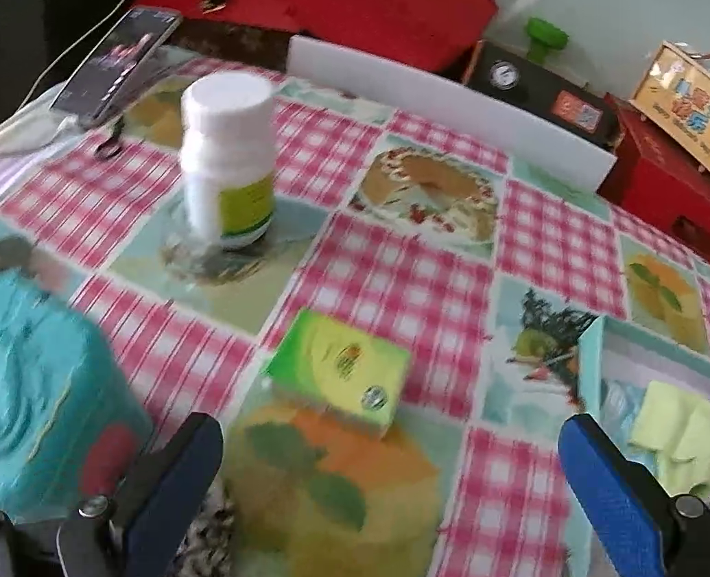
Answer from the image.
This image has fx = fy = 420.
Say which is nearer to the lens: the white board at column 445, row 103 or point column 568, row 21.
white board at column 445, row 103
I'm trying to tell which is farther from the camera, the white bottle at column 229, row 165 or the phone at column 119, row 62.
phone
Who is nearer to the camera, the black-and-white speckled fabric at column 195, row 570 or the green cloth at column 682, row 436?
black-and-white speckled fabric
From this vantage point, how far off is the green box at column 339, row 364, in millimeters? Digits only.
203
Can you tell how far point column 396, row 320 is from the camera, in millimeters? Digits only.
257
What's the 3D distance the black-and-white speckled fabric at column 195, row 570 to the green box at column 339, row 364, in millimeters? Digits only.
119
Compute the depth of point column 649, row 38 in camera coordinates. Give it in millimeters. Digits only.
496
